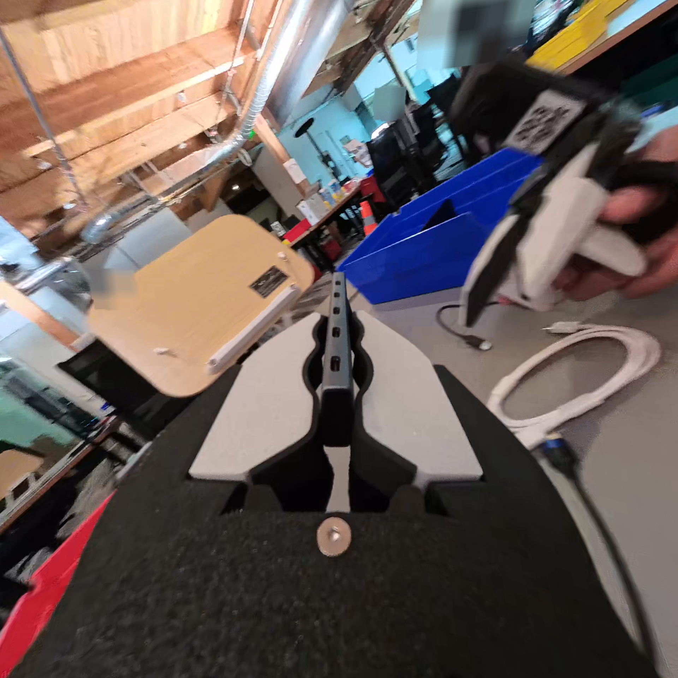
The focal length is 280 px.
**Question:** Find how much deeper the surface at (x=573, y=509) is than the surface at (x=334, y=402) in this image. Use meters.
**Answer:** about 0.08 metres

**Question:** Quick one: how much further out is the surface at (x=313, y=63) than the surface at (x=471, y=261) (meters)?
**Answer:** about 3.89 metres

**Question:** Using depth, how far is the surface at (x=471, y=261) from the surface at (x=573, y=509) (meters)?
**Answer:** about 0.29 metres

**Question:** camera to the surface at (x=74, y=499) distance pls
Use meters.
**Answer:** about 2.33 metres

